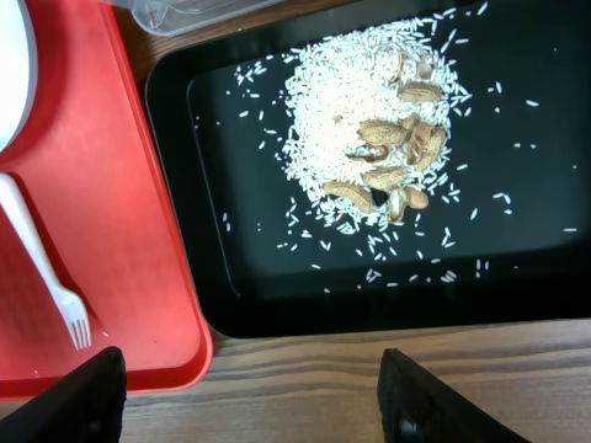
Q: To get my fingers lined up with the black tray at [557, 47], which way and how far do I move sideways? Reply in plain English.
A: The left/right displacement of the black tray at [557, 47] relative to the tool tip is 16.5 cm right.
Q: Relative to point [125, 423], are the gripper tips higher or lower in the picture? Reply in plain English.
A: The gripper tips are higher in the picture.
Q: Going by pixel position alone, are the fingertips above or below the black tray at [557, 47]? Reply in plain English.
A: The fingertips appear below the black tray at [557, 47] in the picture.
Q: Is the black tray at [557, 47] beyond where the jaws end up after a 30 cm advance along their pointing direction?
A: No
